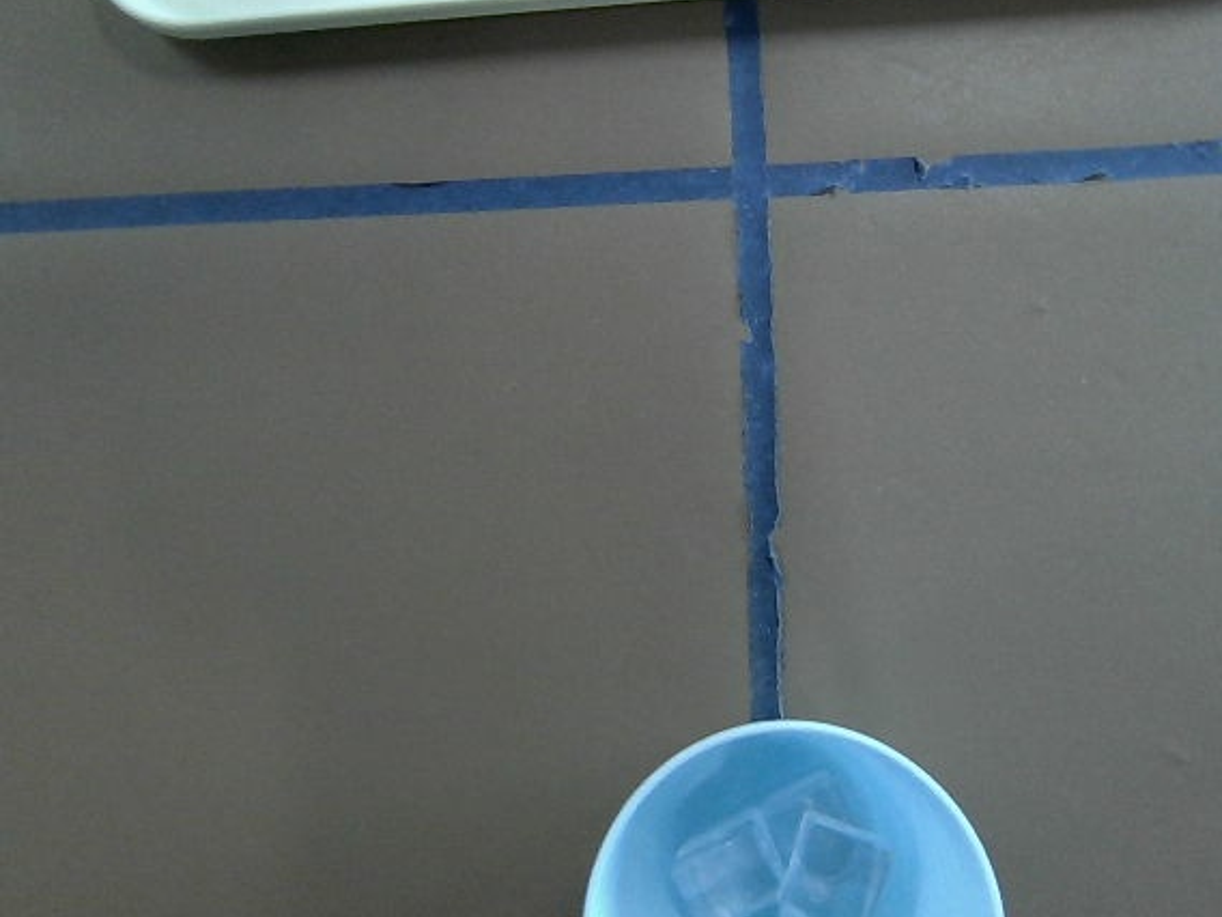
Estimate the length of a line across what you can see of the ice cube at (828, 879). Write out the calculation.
Real span ≈ 2.3 cm
Edge pixels: (789, 867), (879, 896)
Apparent span = √((879 - 789)² + (896 - 867)²) = 95 px
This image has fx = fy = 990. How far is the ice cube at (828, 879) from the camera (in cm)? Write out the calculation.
Distance from the camera = focal length × real span / apparent span = 990 × 2.3 / 95 = 24.0 cm
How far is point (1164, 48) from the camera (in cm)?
28.6
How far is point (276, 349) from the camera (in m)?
0.288
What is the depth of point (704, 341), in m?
0.282
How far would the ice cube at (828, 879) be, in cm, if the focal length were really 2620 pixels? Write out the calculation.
Distance from the camera = focal length × real span / apparent span = 2620 × 2.3 / 95 = 63.4 cm
